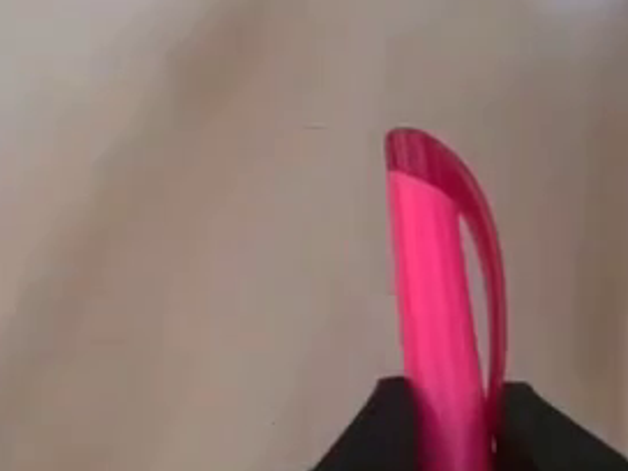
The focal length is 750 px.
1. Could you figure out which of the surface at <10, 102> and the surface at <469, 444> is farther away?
the surface at <10, 102>
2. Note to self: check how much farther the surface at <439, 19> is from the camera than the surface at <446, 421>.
13.9 cm
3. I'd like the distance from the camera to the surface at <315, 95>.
21.2 cm
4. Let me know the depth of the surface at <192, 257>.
17.8 cm
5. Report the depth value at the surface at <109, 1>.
24.3 cm
